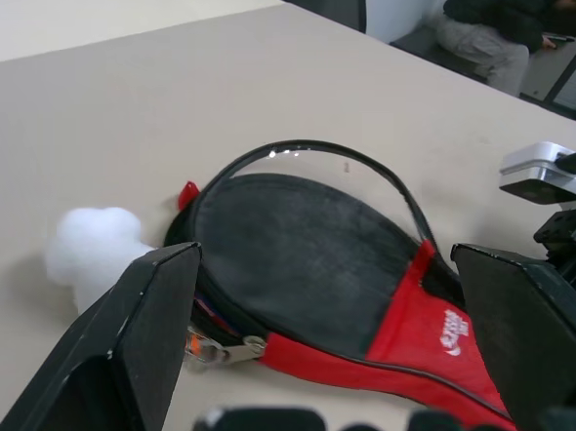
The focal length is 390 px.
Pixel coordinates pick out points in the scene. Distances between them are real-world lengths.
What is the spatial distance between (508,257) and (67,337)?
85 mm

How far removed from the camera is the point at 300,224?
27.6cm

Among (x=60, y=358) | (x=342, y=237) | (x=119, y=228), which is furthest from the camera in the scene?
(x=342, y=237)

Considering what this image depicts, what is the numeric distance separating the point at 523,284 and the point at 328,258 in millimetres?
192

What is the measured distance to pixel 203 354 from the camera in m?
0.204

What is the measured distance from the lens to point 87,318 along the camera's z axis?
6.5 cm

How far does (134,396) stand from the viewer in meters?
0.062

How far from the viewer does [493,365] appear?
80 mm

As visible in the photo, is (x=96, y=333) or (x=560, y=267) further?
(x=560, y=267)

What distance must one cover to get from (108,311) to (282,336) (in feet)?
0.456

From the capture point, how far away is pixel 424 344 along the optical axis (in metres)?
0.223

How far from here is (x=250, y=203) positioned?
0.275 meters

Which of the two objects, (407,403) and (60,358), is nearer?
(60,358)

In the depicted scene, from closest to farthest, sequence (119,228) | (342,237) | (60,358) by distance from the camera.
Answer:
(60,358)
(119,228)
(342,237)

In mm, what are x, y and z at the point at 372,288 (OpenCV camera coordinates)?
(56, 48, 253)

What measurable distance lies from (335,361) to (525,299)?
140 mm

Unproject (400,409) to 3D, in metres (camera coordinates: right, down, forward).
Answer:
(0.064, 0.109, 0.213)

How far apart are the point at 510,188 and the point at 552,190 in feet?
0.090

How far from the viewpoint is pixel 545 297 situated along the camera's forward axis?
0.067 m

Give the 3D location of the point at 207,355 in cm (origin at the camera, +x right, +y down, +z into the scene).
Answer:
(-4.3, 7.5, 20.4)

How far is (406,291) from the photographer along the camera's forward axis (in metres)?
0.258

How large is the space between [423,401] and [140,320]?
7.78 inches

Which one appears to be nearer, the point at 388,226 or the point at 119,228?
the point at 119,228
